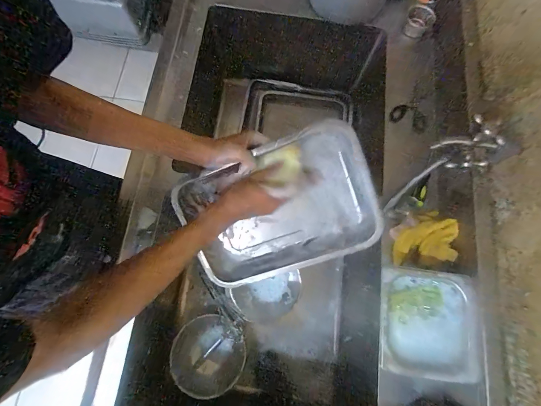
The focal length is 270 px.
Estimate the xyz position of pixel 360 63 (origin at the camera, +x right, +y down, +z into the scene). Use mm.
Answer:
(269, -418, 819)

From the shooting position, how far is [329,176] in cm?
45.6

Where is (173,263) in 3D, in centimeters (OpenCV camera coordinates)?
(-13.4, 8.4, 37.9)

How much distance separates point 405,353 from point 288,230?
30.0 cm

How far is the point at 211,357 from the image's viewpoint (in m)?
0.779

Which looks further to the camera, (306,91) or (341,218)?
(306,91)

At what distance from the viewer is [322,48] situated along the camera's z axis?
818 mm

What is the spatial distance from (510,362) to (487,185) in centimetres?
32.4

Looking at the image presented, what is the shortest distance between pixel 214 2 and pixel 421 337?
38.17 inches

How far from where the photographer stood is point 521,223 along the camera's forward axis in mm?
476

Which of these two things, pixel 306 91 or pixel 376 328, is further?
pixel 306 91

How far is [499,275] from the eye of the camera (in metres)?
0.499

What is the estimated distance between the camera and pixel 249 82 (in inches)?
38.22

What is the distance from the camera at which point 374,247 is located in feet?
2.682

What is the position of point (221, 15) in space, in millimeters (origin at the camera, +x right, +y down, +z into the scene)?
(-146, -556, 808)

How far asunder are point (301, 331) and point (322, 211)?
54.3cm

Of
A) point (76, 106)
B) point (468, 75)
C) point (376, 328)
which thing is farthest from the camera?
point (376, 328)

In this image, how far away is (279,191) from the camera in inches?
15.83

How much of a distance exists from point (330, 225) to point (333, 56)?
0.605m

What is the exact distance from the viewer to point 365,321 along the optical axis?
798 millimetres

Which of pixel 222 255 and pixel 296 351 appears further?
pixel 296 351

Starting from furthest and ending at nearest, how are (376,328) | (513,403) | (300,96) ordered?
(300,96)
(376,328)
(513,403)

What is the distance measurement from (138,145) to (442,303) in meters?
0.586
